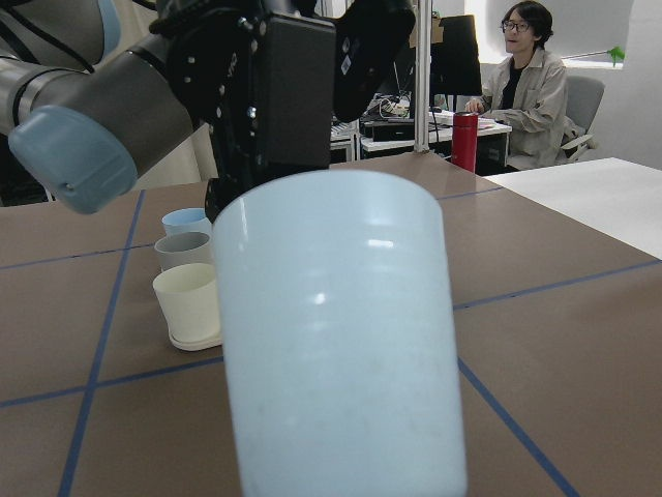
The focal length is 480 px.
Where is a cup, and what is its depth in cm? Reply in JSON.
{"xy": [334, 287], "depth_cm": 14.1}
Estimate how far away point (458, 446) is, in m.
0.149
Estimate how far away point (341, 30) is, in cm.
25.2
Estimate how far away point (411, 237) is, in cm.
15.3
